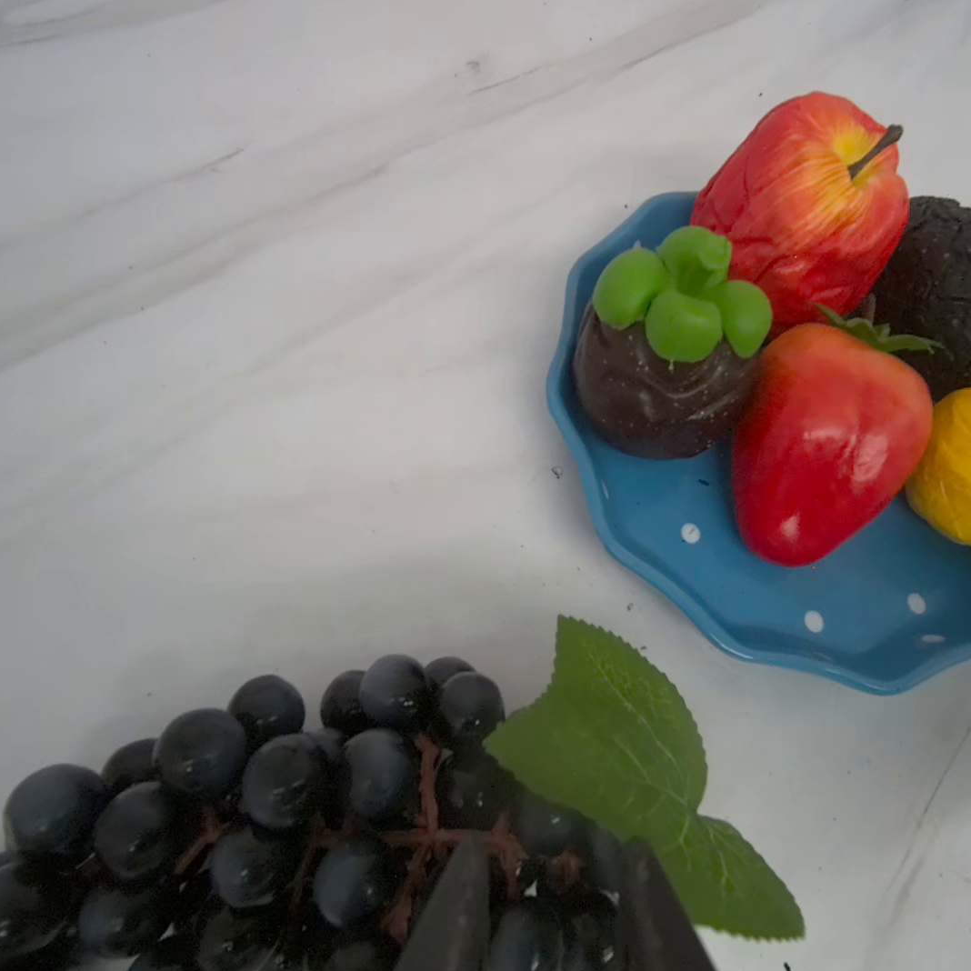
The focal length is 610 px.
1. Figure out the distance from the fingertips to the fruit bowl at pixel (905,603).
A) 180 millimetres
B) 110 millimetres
A)
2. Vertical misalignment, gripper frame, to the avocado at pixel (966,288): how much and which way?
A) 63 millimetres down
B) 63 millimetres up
B)
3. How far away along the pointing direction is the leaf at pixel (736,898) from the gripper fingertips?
7 millimetres
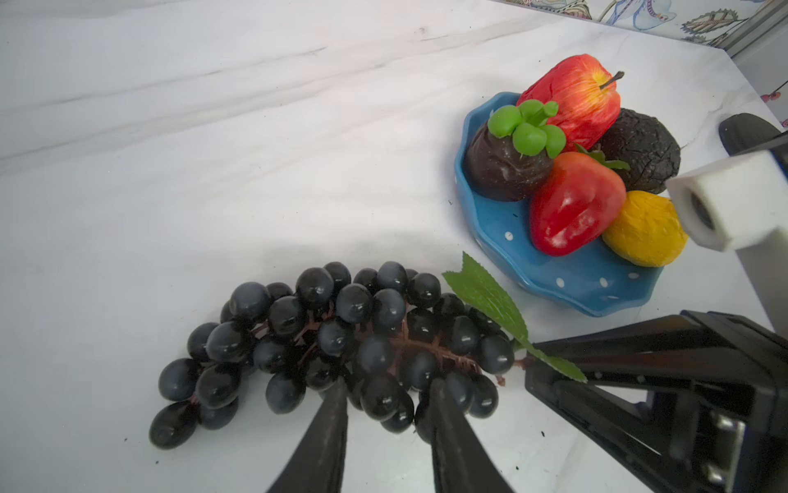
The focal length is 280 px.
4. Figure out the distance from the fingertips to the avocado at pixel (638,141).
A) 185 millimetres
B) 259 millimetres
B)
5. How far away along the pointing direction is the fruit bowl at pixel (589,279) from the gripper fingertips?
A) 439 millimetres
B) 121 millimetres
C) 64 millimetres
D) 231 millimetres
B)
